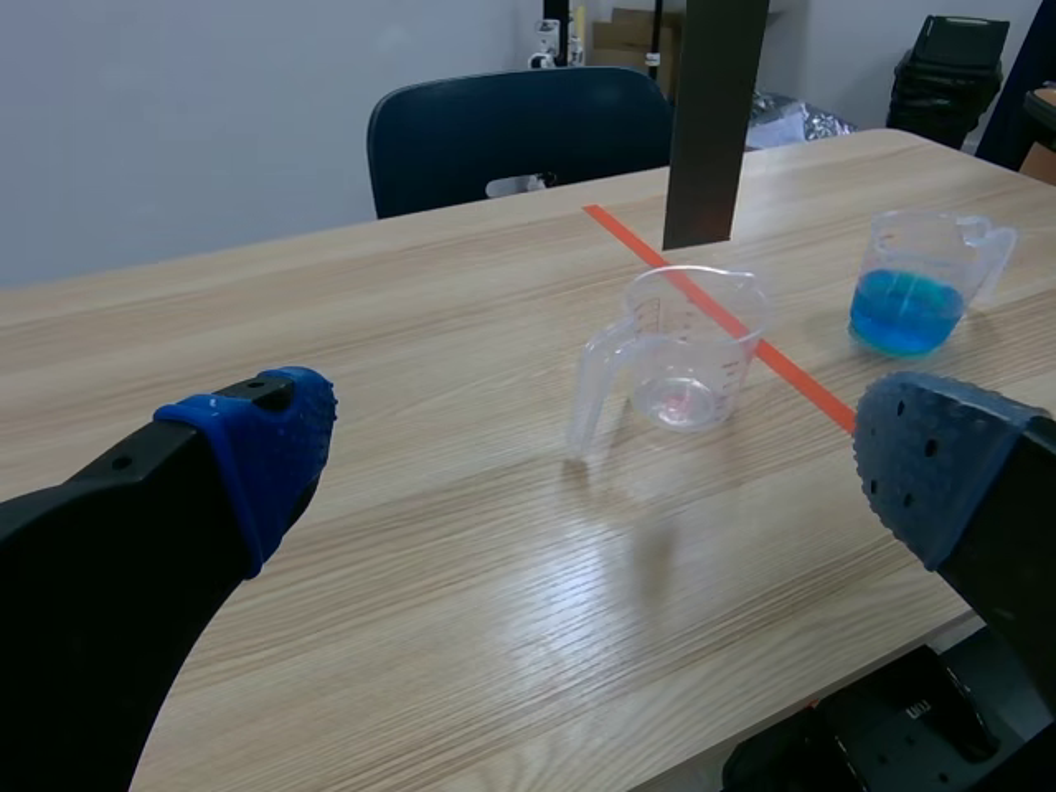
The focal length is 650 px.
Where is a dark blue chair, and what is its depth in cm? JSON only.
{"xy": [513, 139], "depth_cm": 82.4}
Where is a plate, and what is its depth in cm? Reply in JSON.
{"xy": [710, 116], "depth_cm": 32.6}
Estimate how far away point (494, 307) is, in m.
0.559
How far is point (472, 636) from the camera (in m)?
0.325
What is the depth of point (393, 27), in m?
1.134
